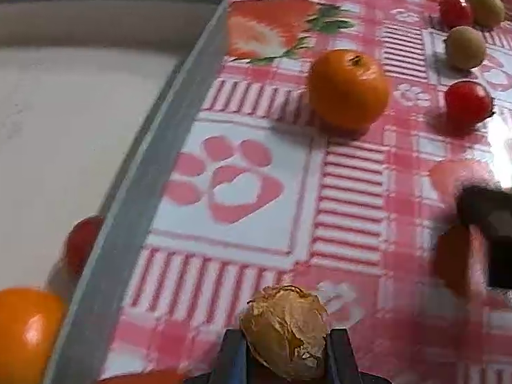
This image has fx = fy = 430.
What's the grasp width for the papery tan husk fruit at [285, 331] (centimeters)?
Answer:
It's about 2.3 cm across.
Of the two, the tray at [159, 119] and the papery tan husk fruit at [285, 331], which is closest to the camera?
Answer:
The papery tan husk fruit is closer.
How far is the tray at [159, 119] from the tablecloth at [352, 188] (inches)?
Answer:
Roughly 3.1 in.
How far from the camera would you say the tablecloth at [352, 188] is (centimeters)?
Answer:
It's 16.8 cm away.
